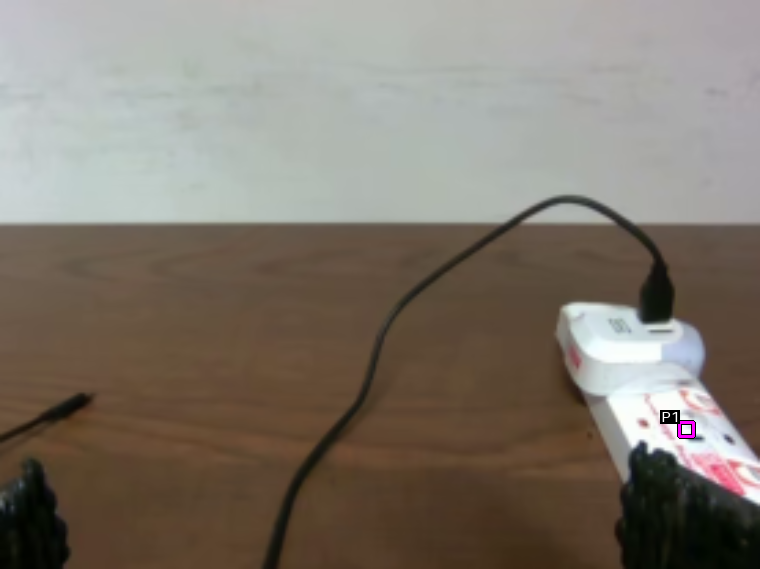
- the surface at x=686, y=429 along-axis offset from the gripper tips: 174 mm
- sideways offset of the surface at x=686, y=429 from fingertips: 187 mm to the right
